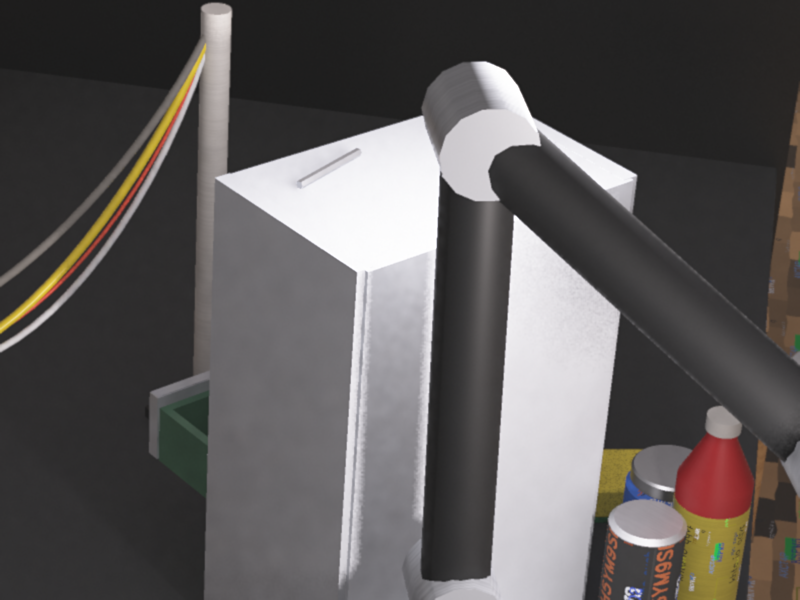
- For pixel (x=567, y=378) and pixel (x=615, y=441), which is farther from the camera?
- Pixel (x=615, y=441).
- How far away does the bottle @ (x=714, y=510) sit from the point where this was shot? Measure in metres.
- Approx. 2.01 m.
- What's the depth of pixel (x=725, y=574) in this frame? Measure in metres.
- Approx. 2.05 m.
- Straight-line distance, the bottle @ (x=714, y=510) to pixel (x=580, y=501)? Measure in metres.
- Approx. 0.11 m.
